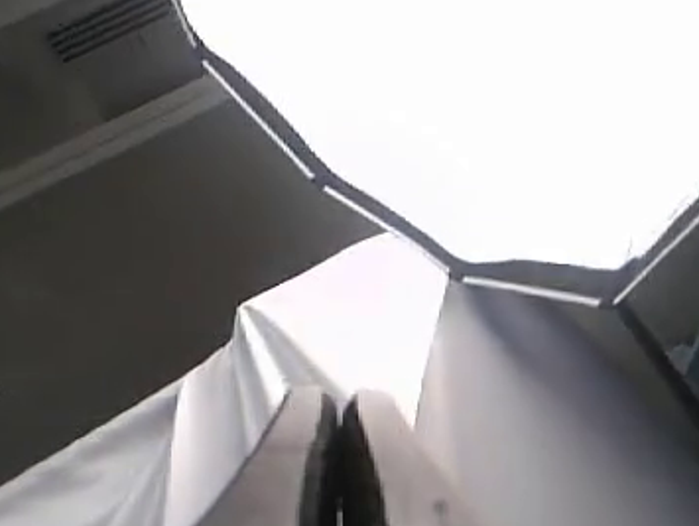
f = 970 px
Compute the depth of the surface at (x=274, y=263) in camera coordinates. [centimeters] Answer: 337.6 centimeters
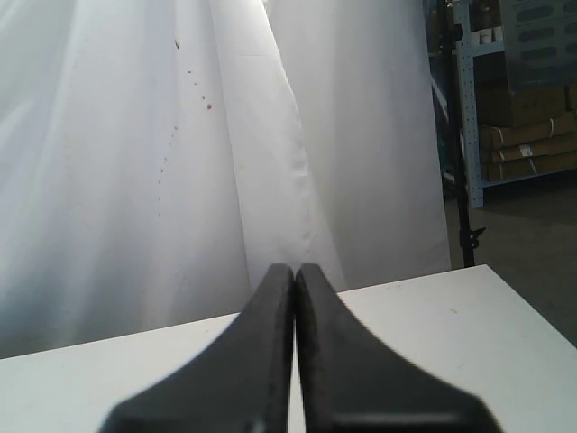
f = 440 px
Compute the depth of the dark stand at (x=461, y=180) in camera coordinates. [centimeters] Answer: 93.7 centimeters
